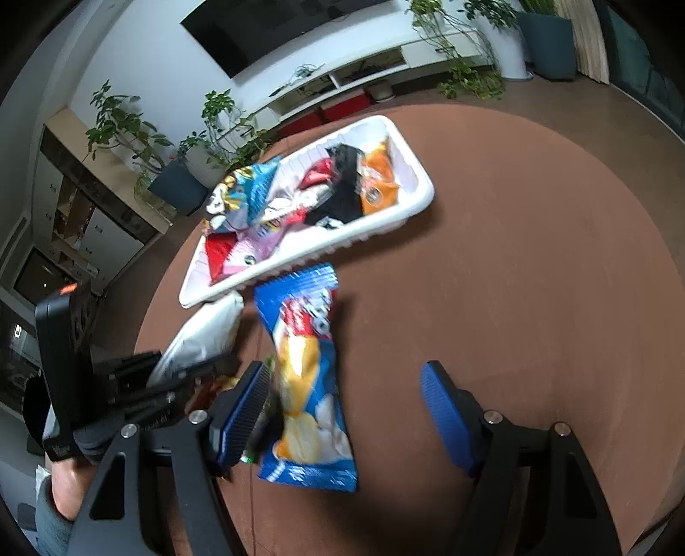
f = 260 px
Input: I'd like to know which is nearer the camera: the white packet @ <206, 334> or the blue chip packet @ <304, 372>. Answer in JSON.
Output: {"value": "blue chip packet"}
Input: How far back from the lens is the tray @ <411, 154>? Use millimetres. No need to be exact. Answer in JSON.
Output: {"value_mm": 202}
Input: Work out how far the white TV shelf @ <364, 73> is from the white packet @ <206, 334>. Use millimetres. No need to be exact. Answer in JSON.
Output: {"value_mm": 2062}
